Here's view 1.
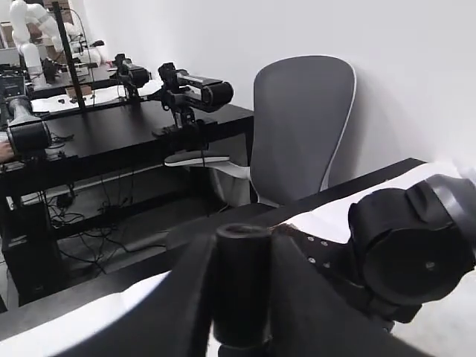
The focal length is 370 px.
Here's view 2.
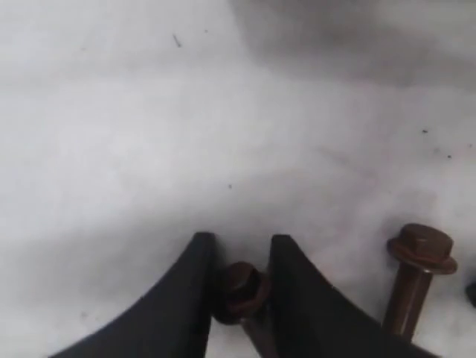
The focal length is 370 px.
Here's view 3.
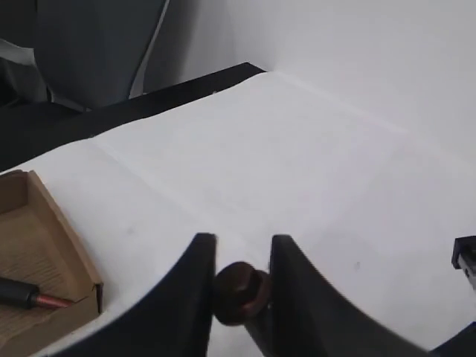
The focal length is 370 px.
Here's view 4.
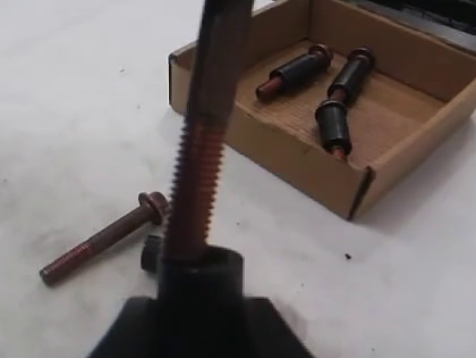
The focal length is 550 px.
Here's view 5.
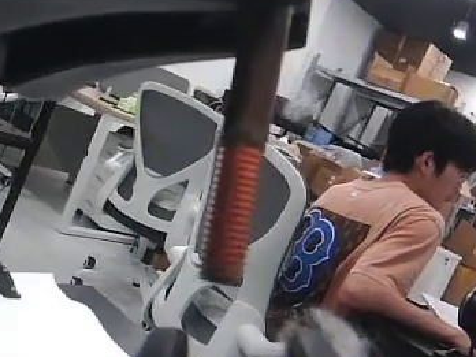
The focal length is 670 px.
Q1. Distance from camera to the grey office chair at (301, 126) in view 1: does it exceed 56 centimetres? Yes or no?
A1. yes

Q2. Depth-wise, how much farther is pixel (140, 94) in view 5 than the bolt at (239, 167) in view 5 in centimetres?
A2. 283.4 centimetres

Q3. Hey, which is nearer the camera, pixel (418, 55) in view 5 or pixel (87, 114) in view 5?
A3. pixel (87, 114) in view 5

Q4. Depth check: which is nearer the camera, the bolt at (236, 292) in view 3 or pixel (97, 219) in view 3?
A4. the bolt at (236, 292) in view 3

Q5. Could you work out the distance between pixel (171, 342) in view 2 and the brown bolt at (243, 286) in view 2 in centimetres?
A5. 5.1 centimetres

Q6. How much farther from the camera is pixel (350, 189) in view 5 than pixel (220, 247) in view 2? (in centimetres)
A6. 170.6 centimetres

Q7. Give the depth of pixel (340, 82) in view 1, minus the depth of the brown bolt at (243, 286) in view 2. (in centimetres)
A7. 92.2 centimetres

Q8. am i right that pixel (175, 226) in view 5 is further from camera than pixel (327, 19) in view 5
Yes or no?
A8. no

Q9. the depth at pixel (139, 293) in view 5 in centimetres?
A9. 328.8 centimetres

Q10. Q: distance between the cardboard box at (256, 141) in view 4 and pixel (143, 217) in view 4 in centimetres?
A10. 8.8 centimetres

